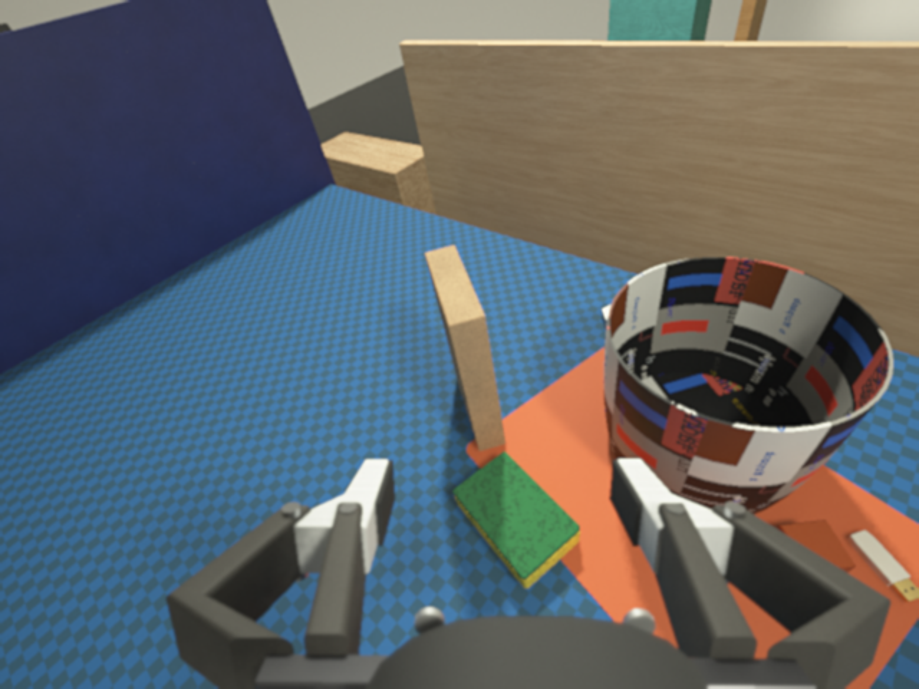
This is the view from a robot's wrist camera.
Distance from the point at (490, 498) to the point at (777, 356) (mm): 294
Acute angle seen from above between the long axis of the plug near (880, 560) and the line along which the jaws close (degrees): 75
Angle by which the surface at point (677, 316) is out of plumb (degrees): 3
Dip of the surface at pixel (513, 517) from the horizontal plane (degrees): 0
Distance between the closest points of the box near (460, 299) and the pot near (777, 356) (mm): 92
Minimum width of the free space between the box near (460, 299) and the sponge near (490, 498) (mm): 24
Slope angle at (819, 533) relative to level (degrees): 0
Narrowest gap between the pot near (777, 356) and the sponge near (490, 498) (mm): 70
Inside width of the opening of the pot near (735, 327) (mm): 177
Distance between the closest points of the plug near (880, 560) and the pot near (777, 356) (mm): 45
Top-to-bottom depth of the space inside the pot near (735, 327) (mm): 141
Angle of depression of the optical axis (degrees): 44
